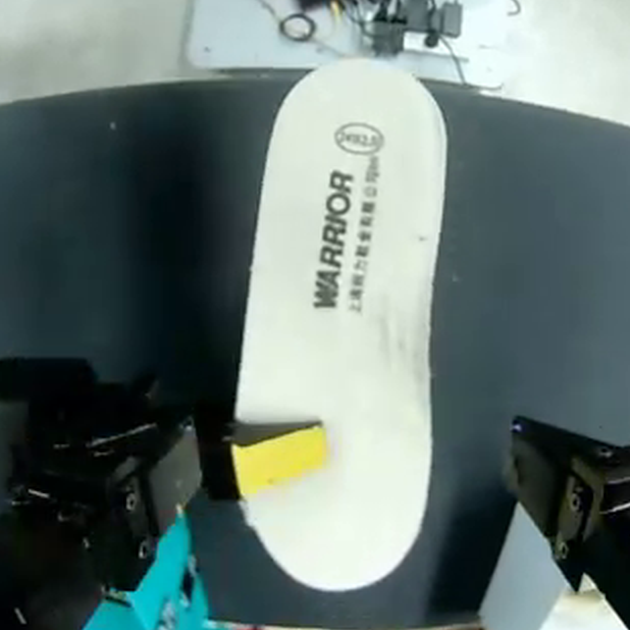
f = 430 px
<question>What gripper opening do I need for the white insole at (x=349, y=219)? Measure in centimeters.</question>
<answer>6.9</answer>
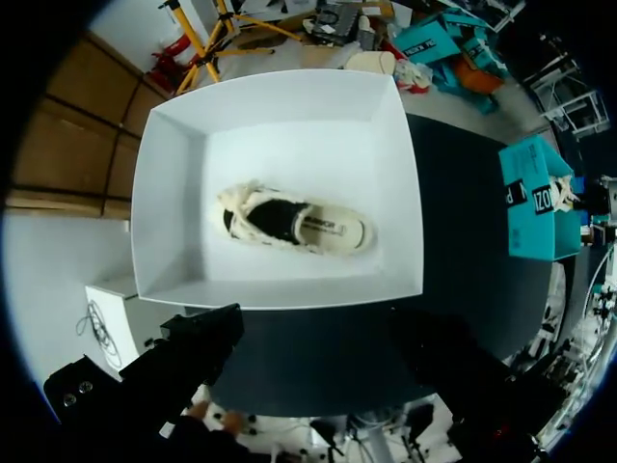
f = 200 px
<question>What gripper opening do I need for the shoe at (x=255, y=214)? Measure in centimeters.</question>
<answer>7.3</answer>
